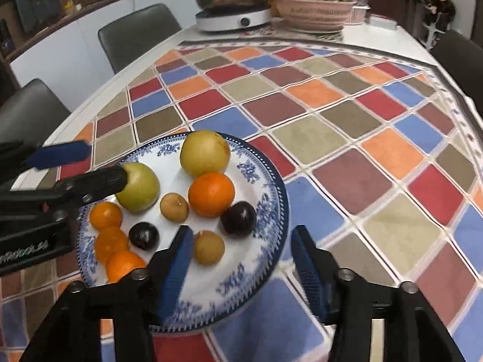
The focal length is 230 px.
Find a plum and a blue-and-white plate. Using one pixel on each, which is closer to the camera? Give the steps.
Plum: pixel (239, 219), depth ~ 17.6 cm
Blue-and-white plate: pixel (272, 173), depth ~ 21.4 cm
Comparison: 17.6 < 21.4
Answer: plum
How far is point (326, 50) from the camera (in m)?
0.44
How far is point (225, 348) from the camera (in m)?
0.13
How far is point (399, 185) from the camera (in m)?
0.20
